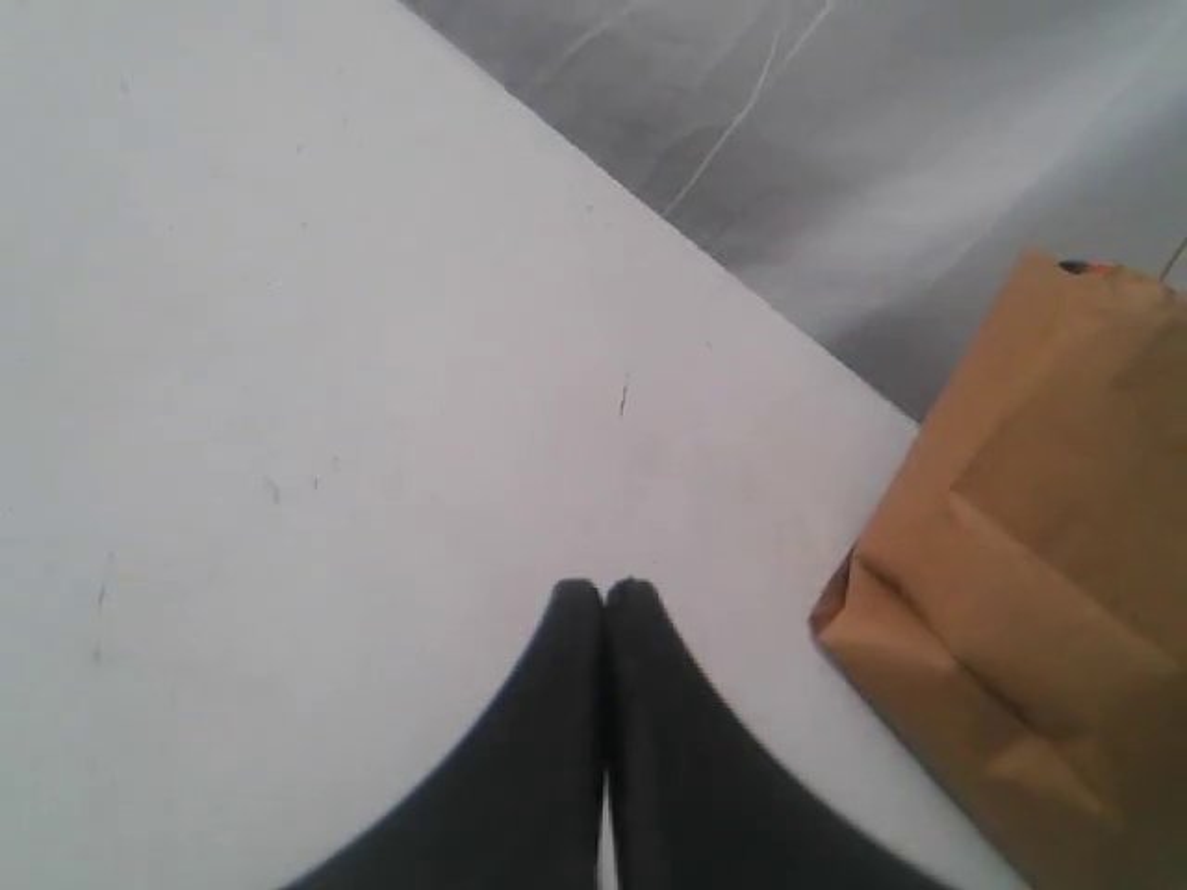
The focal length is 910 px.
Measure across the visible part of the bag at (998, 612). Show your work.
Actual size: about 28.9 cm
Edges: (998, 299), (998, 846)
Size in pixels = 846 - 299 = 547 px
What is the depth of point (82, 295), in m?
0.314
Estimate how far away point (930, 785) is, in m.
0.447
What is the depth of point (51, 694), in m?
0.229
